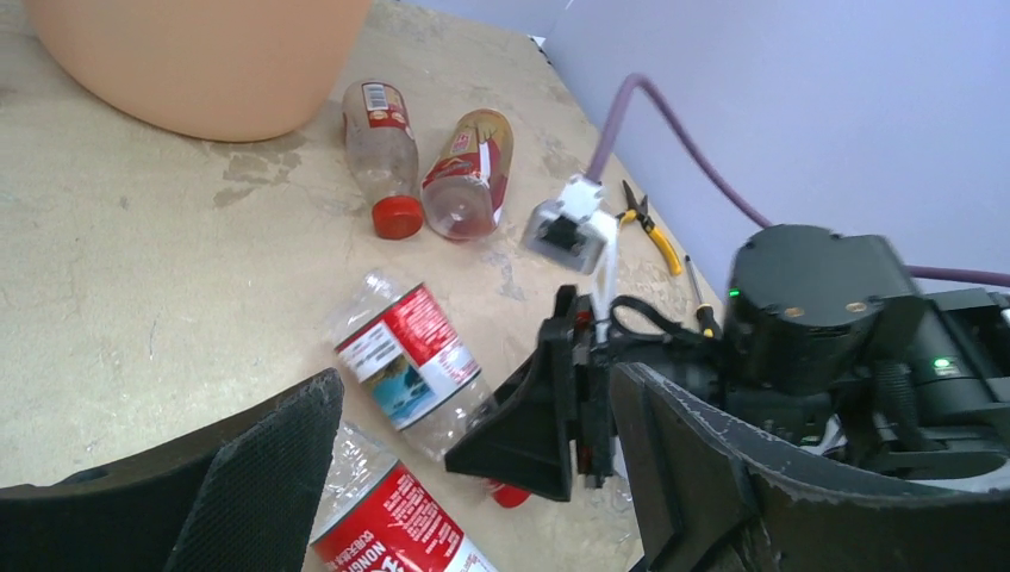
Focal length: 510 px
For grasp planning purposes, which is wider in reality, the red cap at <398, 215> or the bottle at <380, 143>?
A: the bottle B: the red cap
A: the bottle
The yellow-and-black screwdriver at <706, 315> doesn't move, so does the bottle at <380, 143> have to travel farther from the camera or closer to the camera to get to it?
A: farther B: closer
A: farther
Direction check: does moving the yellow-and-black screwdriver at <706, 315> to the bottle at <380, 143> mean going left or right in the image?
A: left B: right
A: left
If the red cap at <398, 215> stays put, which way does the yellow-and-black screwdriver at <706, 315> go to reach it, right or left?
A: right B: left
B: left
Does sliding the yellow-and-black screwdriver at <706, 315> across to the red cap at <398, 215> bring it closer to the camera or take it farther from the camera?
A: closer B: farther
A: closer
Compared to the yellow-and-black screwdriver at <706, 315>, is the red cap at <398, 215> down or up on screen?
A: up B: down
A: up
